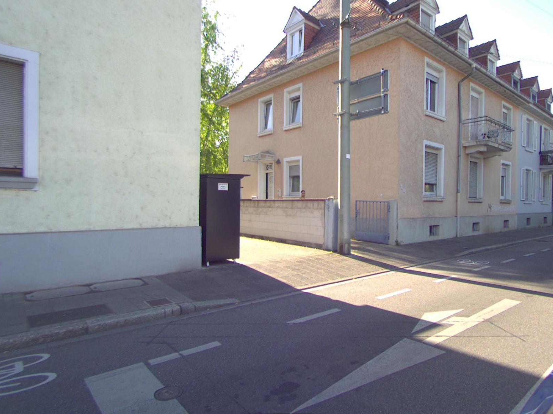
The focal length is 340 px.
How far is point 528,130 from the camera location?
20.7 metres

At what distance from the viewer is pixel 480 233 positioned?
630 inches

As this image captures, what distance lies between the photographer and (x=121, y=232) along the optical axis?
20.6ft

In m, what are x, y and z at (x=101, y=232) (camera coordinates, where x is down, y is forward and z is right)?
(0.43, 6.06, -3.06)

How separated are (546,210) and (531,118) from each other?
21.8ft

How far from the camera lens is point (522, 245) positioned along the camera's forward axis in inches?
508

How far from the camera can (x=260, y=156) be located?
16.9 m

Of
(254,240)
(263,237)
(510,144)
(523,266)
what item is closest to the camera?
(523,266)

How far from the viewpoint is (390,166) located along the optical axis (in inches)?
484

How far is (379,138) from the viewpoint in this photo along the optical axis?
12617mm

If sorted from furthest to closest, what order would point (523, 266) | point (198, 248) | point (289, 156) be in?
1. point (289, 156)
2. point (523, 266)
3. point (198, 248)

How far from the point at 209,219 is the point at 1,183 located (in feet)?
11.5

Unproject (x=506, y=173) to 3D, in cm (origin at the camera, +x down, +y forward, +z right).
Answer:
(-185, 1935, 1321)

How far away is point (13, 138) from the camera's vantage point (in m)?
5.45

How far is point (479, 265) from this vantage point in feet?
28.6

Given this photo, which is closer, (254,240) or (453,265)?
(453,265)

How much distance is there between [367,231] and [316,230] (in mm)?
3116

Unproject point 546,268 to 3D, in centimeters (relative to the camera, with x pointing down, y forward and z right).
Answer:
(142, 815, 653)

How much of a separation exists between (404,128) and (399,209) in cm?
279

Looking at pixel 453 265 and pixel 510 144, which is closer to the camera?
pixel 453 265

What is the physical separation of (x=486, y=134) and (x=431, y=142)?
5514 millimetres

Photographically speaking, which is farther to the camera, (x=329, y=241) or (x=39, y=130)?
(x=329, y=241)

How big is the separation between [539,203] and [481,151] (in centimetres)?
1019
